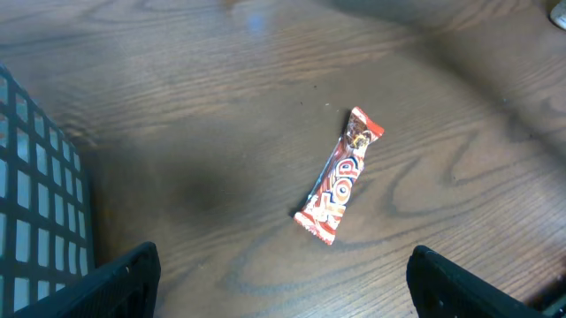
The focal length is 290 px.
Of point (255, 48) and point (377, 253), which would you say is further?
point (255, 48)

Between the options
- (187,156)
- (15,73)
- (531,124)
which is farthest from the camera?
(531,124)

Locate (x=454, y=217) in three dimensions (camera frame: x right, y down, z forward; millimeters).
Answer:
(218, 75, 367)

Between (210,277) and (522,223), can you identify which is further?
(522,223)

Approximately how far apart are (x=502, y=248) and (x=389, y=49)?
13.41 inches

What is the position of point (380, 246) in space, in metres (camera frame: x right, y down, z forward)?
(0.114, 0.104, 0.340)

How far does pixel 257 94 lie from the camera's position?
41.6cm

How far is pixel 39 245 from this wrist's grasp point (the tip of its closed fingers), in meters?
0.194

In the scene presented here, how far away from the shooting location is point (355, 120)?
1.357ft

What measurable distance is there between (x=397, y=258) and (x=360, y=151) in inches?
5.56

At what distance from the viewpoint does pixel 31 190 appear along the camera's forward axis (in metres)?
0.202

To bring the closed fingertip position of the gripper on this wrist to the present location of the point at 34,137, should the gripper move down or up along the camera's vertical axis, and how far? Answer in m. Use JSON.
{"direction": "up", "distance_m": 0.051}

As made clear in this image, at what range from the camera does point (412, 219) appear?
36.0cm

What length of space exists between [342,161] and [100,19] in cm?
43.8

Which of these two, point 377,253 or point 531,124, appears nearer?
point 377,253

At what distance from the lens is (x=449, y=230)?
359 mm

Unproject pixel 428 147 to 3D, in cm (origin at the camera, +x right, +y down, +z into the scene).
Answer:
(20.5, -1.8, 40.9)

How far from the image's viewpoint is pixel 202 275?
0.306 metres

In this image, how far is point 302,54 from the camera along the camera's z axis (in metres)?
0.459

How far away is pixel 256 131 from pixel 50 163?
0.222m

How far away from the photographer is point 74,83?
0.395 m

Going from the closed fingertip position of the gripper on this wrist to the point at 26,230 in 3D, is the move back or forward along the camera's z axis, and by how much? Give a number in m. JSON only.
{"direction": "forward", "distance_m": 0.088}

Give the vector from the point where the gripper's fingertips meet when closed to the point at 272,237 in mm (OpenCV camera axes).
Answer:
(-13, 56, 236)

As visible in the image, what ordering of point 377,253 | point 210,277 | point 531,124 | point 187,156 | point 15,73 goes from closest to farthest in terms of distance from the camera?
point 210,277 < point 377,253 < point 187,156 < point 15,73 < point 531,124

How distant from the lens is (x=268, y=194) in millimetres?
352

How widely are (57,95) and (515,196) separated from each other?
2.095ft

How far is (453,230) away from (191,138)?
35.5 cm
